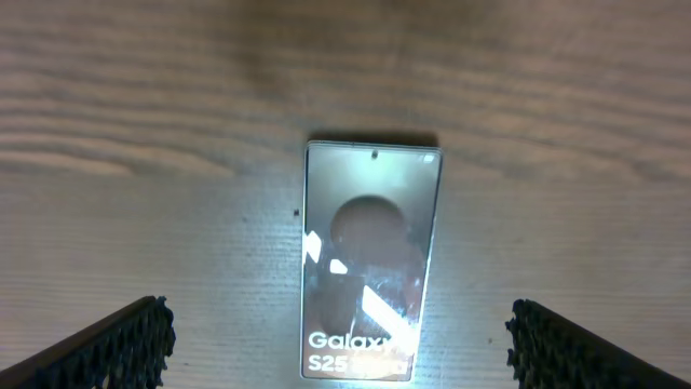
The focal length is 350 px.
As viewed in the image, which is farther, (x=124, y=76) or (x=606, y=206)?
(x=606, y=206)

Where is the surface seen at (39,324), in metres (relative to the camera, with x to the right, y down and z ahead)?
(-0.204, 0.085, 0.229)

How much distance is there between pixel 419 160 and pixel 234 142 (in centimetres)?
10.5

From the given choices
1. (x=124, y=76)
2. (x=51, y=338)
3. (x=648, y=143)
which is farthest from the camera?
(x=51, y=338)

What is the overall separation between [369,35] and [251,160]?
0.096 metres

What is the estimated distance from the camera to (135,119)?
19.5 centimetres

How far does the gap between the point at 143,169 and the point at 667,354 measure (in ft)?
1.251

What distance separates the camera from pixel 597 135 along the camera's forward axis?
0.208 metres

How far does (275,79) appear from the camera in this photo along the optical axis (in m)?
0.192

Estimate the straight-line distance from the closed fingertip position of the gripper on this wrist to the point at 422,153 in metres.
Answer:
0.124

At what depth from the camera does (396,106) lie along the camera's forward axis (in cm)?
19.8

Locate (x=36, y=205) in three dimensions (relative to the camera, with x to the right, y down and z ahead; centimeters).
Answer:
(-18.6, 0.6, 20.6)

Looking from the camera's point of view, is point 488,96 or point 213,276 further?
point 213,276

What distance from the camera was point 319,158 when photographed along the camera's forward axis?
0.197 m

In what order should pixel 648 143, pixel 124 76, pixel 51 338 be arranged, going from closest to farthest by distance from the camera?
pixel 124 76
pixel 648 143
pixel 51 338

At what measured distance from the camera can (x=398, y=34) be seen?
18.8 cm

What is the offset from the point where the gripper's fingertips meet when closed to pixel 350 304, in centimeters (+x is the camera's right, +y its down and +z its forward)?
(0.2, 3.6, 13.0)

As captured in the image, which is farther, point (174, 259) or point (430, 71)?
point (174, 259)

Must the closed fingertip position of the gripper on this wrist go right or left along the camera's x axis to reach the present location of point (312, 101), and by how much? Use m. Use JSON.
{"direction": "left", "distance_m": 0.019}

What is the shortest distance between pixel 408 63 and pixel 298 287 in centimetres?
15.3

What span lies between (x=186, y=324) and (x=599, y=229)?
279 millimetres

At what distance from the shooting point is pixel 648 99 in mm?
203

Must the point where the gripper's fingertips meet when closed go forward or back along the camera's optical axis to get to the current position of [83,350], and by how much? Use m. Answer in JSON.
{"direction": "back", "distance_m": 0.029}

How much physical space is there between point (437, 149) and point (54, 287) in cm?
25.5

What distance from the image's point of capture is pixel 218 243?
0.714 feet

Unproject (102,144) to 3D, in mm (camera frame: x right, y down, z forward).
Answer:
(-140, -29, 198)

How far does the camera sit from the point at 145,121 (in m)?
0.195
